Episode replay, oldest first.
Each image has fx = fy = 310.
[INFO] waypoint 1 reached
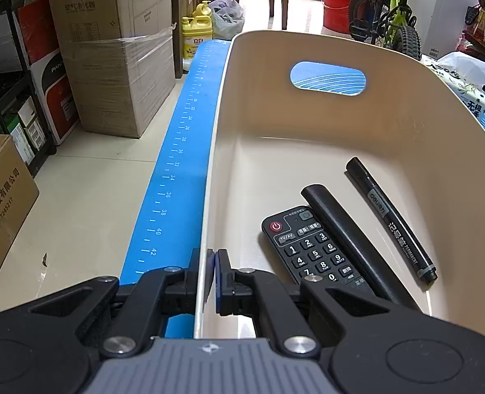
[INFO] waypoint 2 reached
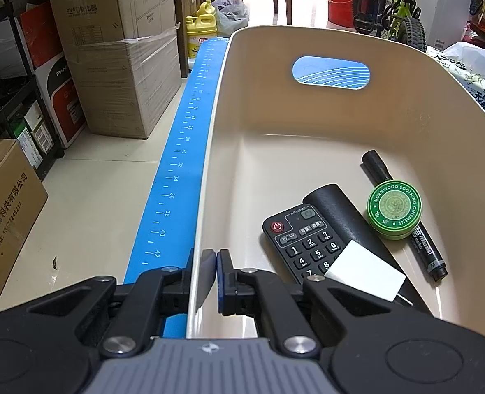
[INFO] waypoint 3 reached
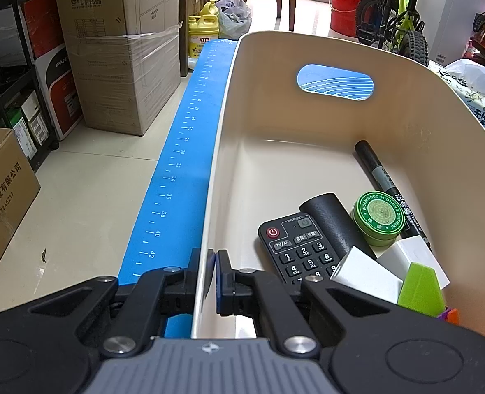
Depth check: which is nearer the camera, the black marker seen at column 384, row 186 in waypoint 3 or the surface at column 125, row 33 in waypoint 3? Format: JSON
{"estimate": "black marker seen at column 384, row 186 in waypoint 3"}

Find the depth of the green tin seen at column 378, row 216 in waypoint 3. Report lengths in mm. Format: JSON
{"estimate_mm": 236}

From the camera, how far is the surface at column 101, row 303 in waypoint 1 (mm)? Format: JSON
{"estimate_mm": 72}

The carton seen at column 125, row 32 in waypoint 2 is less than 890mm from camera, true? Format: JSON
{"estimate": true}

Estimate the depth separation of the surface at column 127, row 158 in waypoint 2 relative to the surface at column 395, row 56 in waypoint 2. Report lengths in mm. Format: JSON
{"estimate_mm": 699}

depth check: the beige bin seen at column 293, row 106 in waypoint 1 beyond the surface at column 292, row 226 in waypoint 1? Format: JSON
{"estimate": true}

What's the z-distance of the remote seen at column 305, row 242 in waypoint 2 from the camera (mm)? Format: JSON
{"estimate_mm": 216}

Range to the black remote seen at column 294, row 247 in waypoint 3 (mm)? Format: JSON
{"estimate_mm": 219}

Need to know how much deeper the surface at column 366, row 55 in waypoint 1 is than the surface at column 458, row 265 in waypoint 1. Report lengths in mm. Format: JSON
{"estimate_mm": 64}

